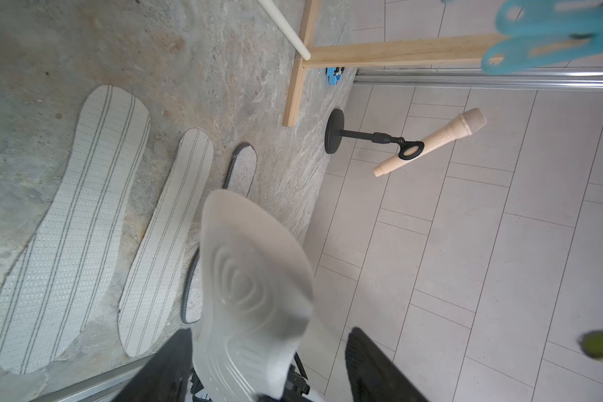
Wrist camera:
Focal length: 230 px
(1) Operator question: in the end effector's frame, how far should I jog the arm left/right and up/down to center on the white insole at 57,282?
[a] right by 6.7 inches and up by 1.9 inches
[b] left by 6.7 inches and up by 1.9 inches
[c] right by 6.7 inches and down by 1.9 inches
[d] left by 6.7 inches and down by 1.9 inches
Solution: [d]
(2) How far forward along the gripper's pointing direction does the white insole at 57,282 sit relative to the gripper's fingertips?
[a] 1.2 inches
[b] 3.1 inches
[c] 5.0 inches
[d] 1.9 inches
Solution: [b]
